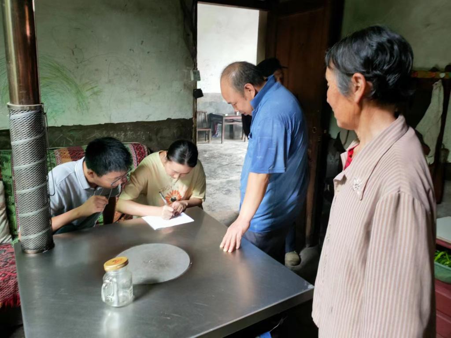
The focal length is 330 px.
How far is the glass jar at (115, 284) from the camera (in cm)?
99.3
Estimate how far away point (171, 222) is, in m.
1.641
